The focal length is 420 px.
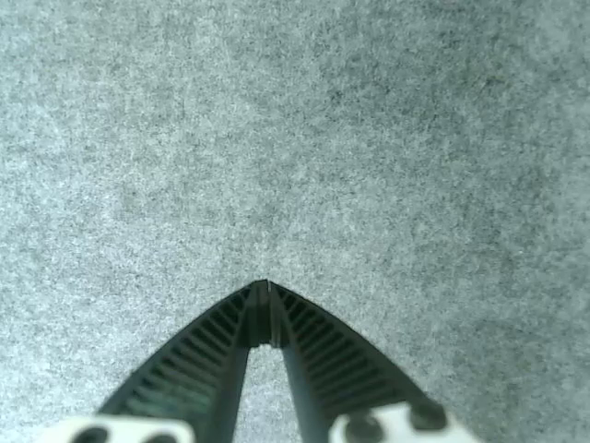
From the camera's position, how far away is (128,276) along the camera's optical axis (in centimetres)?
21.8

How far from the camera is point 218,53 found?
0.188 meters

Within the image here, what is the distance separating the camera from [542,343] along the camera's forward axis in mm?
224

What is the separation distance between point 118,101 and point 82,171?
0.039 m

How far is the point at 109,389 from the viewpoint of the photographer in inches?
9.32

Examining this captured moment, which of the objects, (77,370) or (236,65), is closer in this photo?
(236,65)

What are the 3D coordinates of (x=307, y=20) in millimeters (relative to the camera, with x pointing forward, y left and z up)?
(184, -6, 89)

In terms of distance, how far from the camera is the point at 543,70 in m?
0.188

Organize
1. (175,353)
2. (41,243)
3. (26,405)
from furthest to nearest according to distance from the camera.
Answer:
(26,405) > (41,243) > (175,353)

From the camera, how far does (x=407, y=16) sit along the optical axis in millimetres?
184

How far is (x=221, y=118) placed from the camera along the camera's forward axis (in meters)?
0.195

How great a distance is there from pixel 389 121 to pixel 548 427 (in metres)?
0.198

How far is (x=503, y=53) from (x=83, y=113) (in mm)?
195

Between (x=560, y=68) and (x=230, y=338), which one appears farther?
(x=560, y=68)

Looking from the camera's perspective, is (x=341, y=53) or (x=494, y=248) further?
(x=494, y=248)

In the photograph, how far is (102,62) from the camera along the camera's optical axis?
0.191 m

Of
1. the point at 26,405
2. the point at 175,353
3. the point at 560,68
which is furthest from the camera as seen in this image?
the point at 26,405

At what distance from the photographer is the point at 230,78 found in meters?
0.191

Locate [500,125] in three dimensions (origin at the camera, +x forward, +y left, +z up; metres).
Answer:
(0.195, -0.096, 0.046)

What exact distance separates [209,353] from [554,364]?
21.3cm

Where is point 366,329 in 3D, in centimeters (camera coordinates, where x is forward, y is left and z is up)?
(22.4, -3.9, -5.7)

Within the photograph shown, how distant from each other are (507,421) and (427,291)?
95mm

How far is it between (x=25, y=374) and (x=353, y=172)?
0.213 metres
